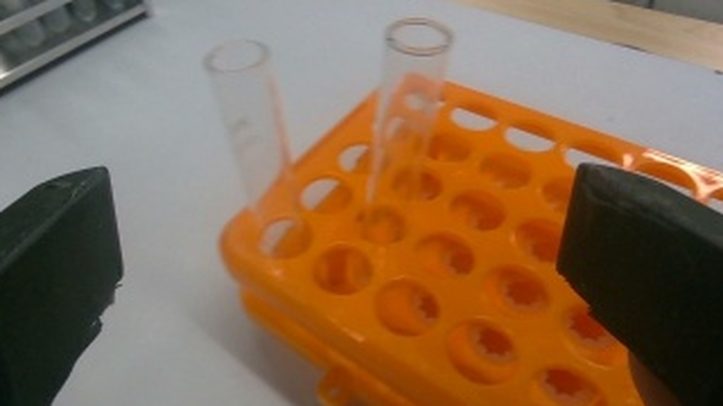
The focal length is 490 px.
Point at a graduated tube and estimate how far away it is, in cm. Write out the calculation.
Location: (410, 107)
Edges: (373, 126), (429, 134)
Span in pixels = √((429 - 373)² + (134 - 126)²) = 57 px
Real span ≈ 1.5 cm
Depth = focal length · real span / span in pixels = 490 · 1.5 / 57 = 12.9 cm
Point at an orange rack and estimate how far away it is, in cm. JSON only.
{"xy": [450, 332], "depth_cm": 13.3}
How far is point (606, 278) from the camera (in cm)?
7.9
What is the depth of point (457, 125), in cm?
19.3
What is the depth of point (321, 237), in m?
0.158
